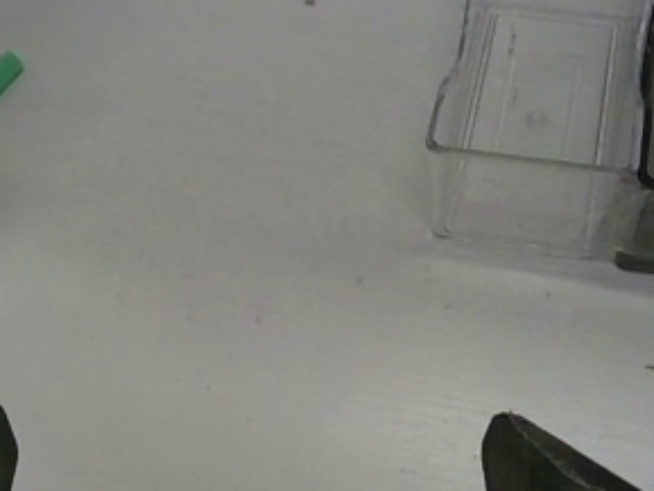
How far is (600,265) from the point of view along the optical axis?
1.289ft

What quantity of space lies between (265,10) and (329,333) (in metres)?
0.205

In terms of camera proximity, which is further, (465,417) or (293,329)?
(293,329)

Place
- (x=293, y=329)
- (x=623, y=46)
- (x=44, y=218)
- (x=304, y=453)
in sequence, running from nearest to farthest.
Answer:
(x=304, y=453)
(x=293, y=329)
(x=44, y=218)
(x=623, y=46)

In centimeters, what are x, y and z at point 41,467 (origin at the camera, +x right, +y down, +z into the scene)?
(-12.0, 9.3, 35.9)

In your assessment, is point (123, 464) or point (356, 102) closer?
point (123, 464)

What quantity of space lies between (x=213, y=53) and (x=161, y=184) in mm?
88

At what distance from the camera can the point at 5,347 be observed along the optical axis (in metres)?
0.393

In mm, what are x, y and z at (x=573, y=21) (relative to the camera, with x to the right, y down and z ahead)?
(127, -114, 475)

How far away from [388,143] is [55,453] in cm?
21.3

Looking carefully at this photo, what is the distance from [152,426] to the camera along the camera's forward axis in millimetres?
366

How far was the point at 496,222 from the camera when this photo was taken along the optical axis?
38.5cm

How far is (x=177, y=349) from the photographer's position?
15.18 inches

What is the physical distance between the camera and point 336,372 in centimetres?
37.4

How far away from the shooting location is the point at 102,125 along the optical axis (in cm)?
46.2

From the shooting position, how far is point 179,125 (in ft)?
1.499

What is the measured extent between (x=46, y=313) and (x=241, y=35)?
188 millimetres

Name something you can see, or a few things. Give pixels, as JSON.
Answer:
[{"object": "clear bin", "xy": [548, 75]}]
